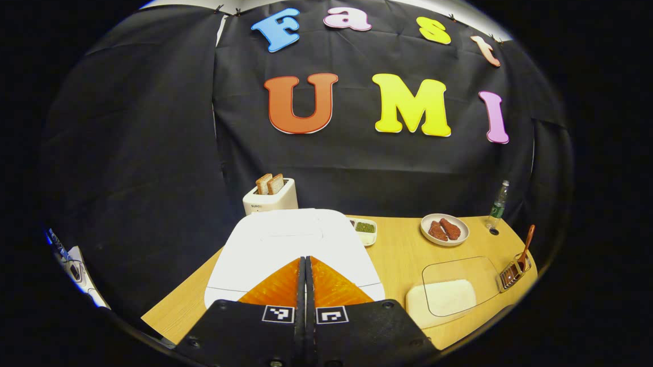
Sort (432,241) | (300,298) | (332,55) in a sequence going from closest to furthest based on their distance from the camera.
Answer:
(300,298), (432,241), (332,55)

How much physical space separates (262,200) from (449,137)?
0.75m

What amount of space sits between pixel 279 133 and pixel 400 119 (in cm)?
49.8

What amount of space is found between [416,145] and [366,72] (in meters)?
0.39

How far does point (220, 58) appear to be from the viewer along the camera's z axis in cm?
57.5

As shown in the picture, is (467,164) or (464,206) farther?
(464,206)

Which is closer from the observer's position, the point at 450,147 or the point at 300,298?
the point at 300,298

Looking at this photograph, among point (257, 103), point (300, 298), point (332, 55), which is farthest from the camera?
point (257, 103)

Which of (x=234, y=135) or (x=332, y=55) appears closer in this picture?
(x=332, y=55)

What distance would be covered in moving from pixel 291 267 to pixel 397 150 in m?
0.68

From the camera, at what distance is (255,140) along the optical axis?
72.1 centimetres

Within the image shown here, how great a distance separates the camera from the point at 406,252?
1.529 feet

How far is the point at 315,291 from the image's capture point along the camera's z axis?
92mm

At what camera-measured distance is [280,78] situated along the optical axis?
62.6cm

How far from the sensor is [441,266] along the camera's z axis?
37.9 centimetres

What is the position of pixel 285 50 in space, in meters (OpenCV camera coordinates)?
(-0.162, -0.660, 0.572)

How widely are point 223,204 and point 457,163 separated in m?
1.11

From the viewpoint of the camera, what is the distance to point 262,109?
26.72 inches

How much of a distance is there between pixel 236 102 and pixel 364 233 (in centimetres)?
80.2

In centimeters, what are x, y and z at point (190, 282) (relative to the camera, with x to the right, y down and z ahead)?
(-34.0, 29.4, 29.7)

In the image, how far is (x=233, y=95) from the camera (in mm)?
656

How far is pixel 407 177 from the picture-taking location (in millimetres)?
703

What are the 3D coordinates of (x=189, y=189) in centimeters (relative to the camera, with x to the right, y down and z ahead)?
(-59.4, 3.2, 62.3)
